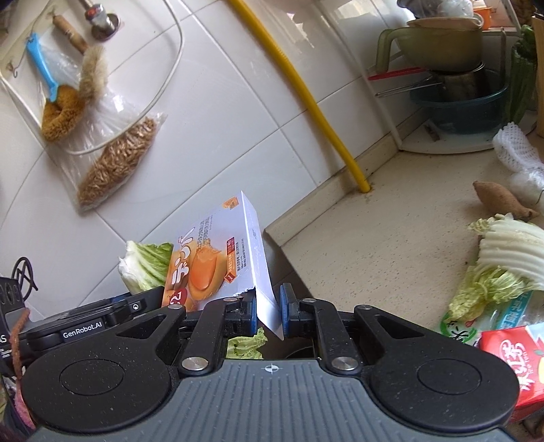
<question>At which pixel can you see a yellow pipe, and how far away, in mm?</question>
<answer>306,99, 372 mm</answer>
<question>Point to an orange-and-white food carton, then give the depth in mm.</question>
<answer>218,258, 156 mm</answer>
<question>Let me know the depth of point 254,183. Answer in mm.</question>
<answer>422 mm</answer>
<question>Any idea how far point 319,92 is from point 323,306 in mm?</question>
<answer>396 mm</answer>
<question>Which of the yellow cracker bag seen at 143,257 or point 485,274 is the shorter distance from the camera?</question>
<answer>not visible</answer>
